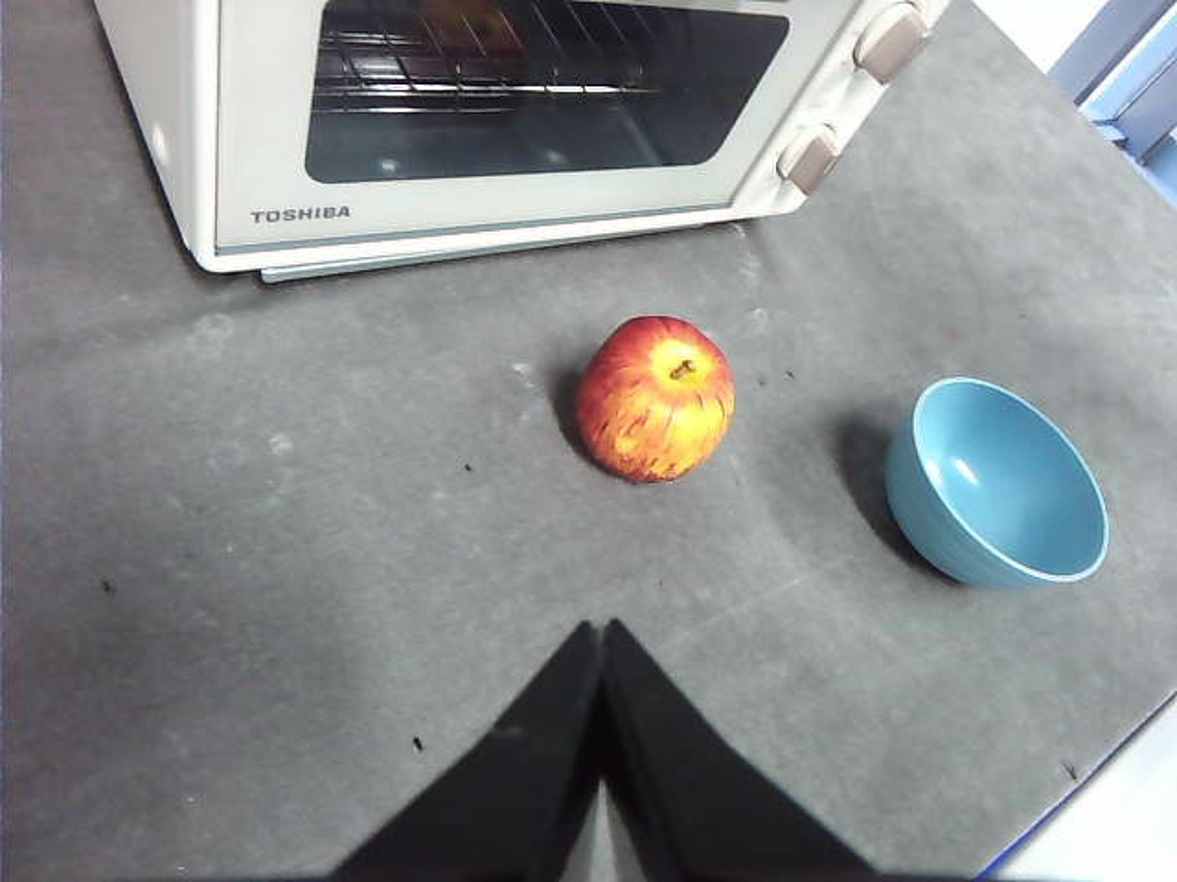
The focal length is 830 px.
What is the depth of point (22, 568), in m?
0.291
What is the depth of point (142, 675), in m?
0.287
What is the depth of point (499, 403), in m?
0.407
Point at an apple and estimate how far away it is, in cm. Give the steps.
Position in the image: (657, 397)
Edge pixels: (595, 460), (712, 343)
Size in the image = sqrt((712 - 595)^2 + (460 - 343)^2) = 165 px
Physical size: about 7.7 cm
Depth = focal length * physical size / size in the image = 830 * 7.7 / 165 = 38.7 cm
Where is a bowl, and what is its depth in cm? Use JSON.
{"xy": [997, 482], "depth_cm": 49.0}
